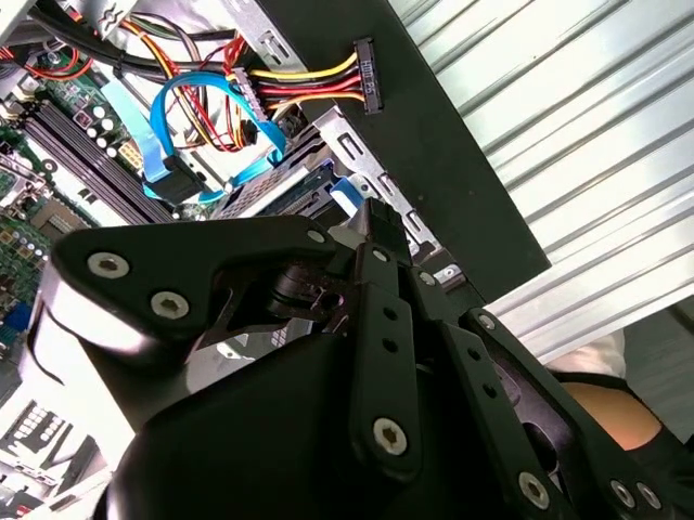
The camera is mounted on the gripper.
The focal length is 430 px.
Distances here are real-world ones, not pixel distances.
**Question:** What is the Euclidean distance between point (621, 182) and point (317, 397)?
**Answer:** Roughly 38.9 centimeters.

**Question:** What is the Euclidean distance between point (436, 17) and point (137, 328)?
**Answer:** Roughly 31.2 centimeters.

**Question:** What is the Euclidean distance between point (137, 278) and point (66, 210)?
**Answer:** Roughly 34.7 centimeters.

**Question:** Report the depth value at point (66, 210).
**Answer:** Roughly 35.5 centimeters.

**Question:** By how much does the camera's distance to point (621, 182) exceed its distance to point (137, 328)?
**Answer:** Roughly 29.9 centimeters.

**Question:** What is the depth value of point (641, 264)?
**Answer:** Roughly 40.5 centimeters.

**Question:** Point (317, 397) — depth?
**Answer:** Roughly 7.5 centimeters.

